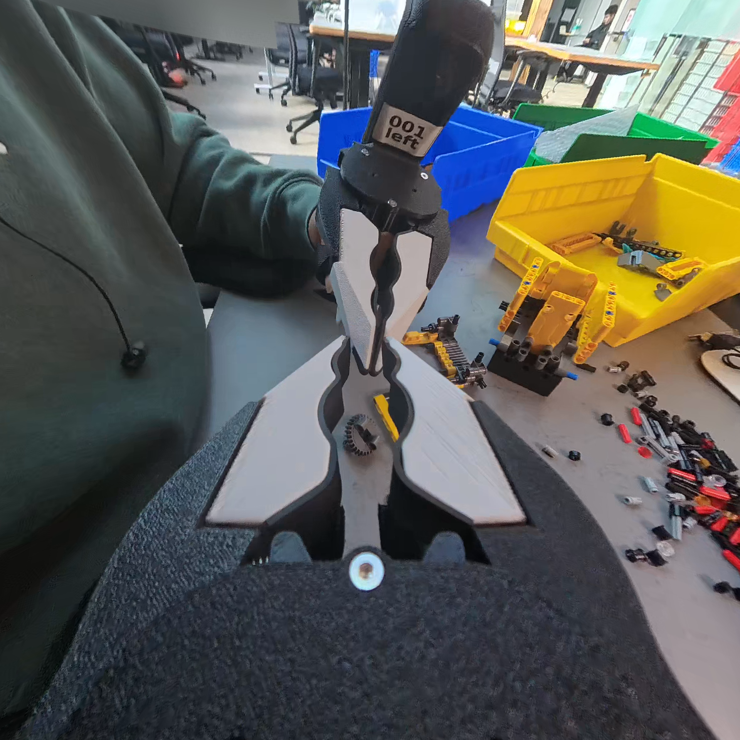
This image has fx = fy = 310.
Along the camera's viewing axis, the surface at x=293, y=98 is 368 centimetres out.
In the depth comparison of the surface at x=665, y=698 and the surface at x=195, y=354, the closer one is the surface at x=665, y=698.
The depth of the surface at x=609, y=55 is 235 centimetres.
Of the surface at x=154, y=129 and the surface at x=647, y=343, the one in front from the camera's view is the surface at x=154, y=129.
The camera is separated from the surface at x=496, y=30 by 247 centimetres.
Between the surface at x=665, y=698 and the surface at x=195, y=354, the distance is 28 centimetres.
The segment joining the surface at x=609, y=55 and the surface at x=496, y=30 has a length of 88 centimetres.
